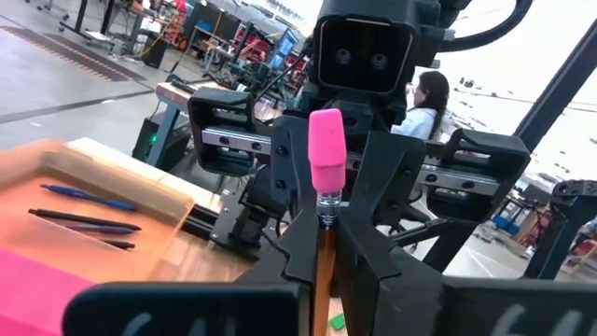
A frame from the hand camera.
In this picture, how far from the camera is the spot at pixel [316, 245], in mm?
It's 75 mm away.
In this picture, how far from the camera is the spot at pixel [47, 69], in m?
Estimated at 3.259 m.
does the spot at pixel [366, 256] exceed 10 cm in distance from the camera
no
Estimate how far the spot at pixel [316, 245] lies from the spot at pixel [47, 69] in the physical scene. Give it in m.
I get 4.363 m.
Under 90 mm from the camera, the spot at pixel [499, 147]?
no
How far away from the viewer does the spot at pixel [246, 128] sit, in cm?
The depth is 20.5 cm.
